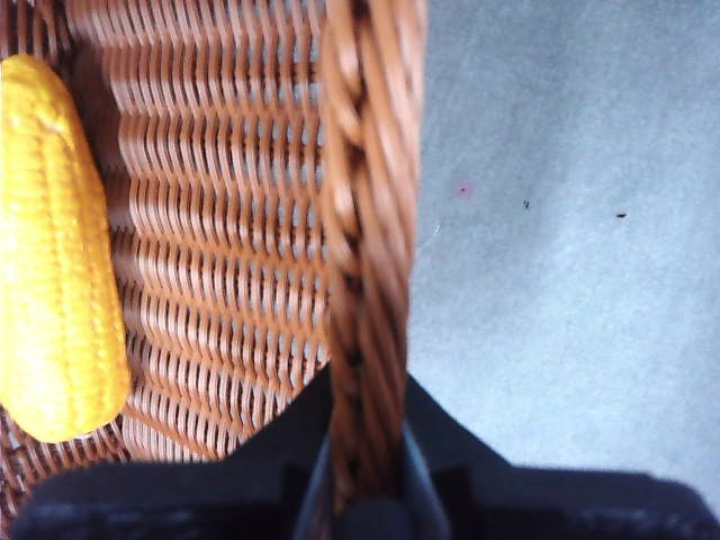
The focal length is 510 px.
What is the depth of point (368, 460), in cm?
9.6
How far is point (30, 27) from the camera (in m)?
0.20
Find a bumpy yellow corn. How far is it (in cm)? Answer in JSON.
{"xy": [63, 362], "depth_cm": 19.6}
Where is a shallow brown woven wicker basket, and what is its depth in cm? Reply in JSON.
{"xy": [261, 186], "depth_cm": 17.6}
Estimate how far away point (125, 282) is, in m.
0.21
